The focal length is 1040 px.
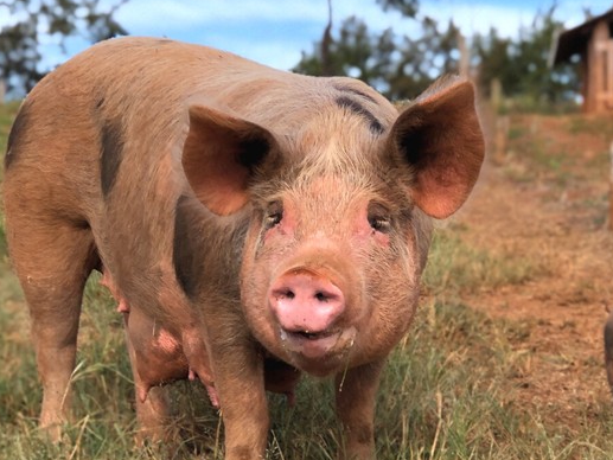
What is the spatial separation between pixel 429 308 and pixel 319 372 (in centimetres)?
299

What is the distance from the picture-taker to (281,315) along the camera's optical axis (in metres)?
2.27

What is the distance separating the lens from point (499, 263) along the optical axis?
6981mm

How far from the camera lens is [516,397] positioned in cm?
427

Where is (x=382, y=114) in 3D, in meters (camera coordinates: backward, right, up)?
(-2.91, 0.21, 0.32)

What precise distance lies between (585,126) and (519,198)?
25.9ft

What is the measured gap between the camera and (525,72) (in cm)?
4379

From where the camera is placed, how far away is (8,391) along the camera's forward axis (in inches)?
191

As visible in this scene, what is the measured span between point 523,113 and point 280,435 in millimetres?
22237

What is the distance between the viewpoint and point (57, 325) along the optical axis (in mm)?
4318

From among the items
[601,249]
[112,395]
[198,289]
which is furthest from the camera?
[601,249]

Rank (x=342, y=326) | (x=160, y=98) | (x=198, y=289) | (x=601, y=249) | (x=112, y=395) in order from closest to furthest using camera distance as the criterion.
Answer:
(x=342, y=326)
(x=198, y=289)
(x=160, y=98)
(x=112, y=395)
(x=601, y=249)

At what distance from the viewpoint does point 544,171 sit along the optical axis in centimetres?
1573

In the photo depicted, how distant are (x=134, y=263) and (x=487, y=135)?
1256 mm

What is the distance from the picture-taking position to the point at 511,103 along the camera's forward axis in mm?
28684

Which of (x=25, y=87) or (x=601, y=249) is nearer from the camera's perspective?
(x=601, y=249)

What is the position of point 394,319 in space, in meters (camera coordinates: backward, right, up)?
(-2.51, 0.21, -0.22)

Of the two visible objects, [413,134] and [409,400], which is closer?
[413,134]

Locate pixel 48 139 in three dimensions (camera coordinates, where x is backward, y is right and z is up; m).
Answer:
(-4.01, -0.99, 0.35)

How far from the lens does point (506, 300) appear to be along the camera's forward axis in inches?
248

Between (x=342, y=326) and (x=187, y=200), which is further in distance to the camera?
(x=187, y=200)

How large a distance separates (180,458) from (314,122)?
1510 mm

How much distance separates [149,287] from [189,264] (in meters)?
0.42
